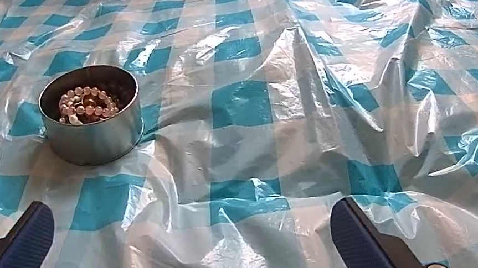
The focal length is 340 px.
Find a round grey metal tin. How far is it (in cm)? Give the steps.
Pixel: (91, 120)
Edge pixels: (43, 125), (140, 106)
Apparent span = sqrt((140 - 43)^2 + (125 - 106)^2) = 99 px
Physical span: about 9.1 cm
Distance from the camera = focal length * physical span / apparent span = 340 * 9.1 / 99 = 31.3 cm
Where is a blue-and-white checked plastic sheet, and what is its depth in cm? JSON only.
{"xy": [302, 98], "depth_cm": 30.9}
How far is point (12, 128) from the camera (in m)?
0.335
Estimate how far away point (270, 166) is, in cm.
27.2
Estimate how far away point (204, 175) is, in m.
0.272
